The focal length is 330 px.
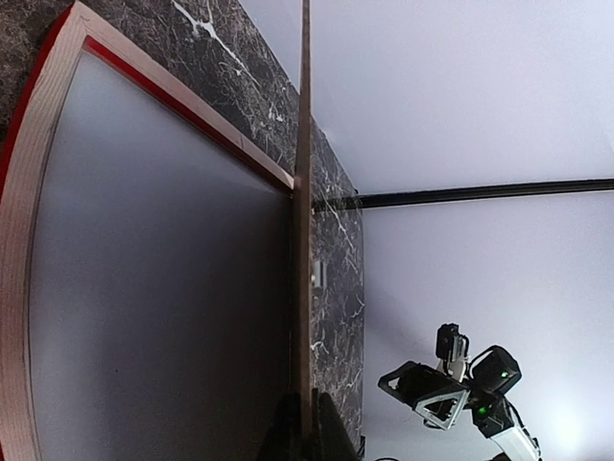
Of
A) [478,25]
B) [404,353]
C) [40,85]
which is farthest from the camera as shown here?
[404,353]

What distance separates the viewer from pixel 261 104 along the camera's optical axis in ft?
1.156

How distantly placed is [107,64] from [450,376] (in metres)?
0.532

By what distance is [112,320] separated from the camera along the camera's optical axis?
0.510ft

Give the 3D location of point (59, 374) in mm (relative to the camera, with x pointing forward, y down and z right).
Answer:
(118, 68, -114)

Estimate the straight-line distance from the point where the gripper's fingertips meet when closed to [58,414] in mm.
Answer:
124

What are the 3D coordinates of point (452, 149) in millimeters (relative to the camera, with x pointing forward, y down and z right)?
(694, -191, 357)

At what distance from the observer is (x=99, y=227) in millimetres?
153

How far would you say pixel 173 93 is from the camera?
20.4 cm

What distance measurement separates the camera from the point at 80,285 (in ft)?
0.454

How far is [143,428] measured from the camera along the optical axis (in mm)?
160

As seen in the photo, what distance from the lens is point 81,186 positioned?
0.469ft

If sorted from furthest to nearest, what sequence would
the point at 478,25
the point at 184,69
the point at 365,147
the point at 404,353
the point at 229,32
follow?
the point at 404,353 → the point at 365,147 → the point at 478,25 → the point at 229,32 → the point at 184,69

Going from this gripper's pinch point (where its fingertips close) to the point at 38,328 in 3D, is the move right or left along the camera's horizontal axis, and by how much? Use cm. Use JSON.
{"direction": "left", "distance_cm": 12.0}

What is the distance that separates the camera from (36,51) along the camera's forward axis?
0.110m

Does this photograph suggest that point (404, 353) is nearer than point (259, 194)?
No

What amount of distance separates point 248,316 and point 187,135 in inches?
6.66

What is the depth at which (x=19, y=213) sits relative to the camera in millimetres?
106

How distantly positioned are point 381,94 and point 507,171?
50.9 cm

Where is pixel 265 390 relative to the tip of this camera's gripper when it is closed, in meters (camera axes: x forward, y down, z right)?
(0.220, 0.109, -0.037)

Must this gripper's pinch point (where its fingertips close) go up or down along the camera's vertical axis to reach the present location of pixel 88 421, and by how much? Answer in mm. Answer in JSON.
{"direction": "down", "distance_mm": 44}

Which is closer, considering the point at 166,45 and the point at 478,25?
the point at 166,45

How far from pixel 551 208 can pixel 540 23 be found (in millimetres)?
705

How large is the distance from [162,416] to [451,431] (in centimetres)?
90.1

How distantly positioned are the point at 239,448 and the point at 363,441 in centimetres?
73.8

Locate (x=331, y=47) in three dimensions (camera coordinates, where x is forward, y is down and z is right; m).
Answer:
(0.419, -0.262, 0.047)

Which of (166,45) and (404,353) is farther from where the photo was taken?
(404,353)
